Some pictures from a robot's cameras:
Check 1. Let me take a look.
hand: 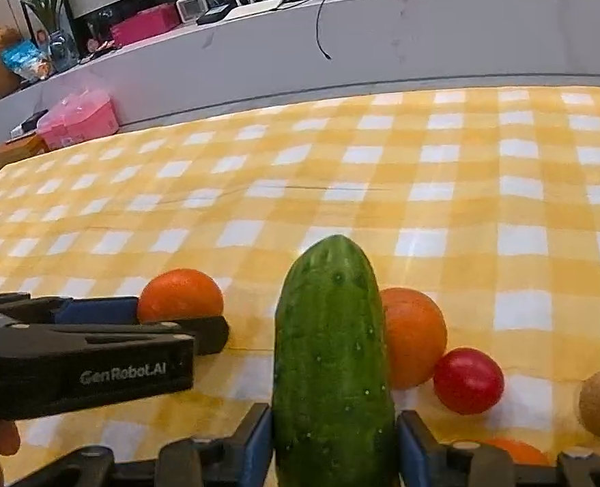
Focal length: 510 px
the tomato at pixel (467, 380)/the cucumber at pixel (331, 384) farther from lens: The tomato
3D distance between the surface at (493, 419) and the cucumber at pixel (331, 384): 111 millimetres
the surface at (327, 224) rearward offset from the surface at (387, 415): 219 millimetres
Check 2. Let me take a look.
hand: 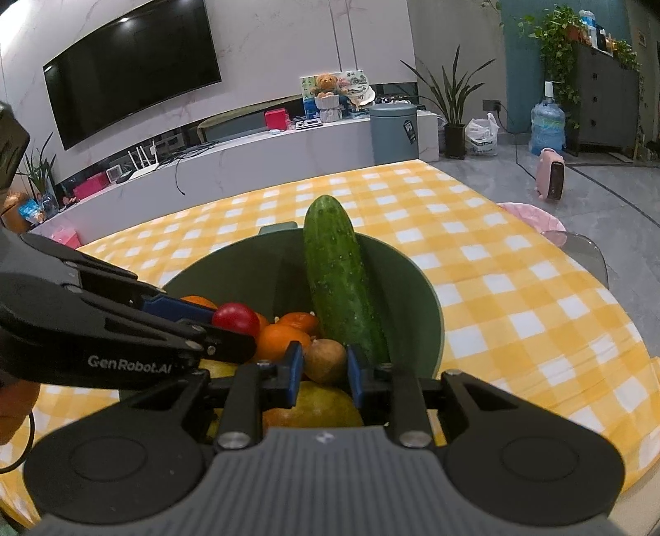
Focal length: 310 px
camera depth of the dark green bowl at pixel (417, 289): 184 millimetres
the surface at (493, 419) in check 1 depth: 200 millimetres
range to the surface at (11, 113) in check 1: 2186 millimetres
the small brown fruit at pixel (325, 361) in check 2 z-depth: 146 millimetres
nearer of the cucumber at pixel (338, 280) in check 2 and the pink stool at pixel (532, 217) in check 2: The cucumber
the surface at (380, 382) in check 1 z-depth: 132 millimetres
